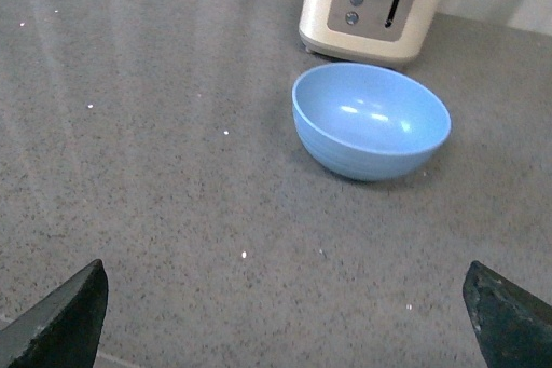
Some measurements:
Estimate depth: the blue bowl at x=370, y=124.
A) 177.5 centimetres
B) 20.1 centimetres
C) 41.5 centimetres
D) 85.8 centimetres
C
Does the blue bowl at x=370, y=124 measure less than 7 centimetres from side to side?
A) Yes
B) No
B
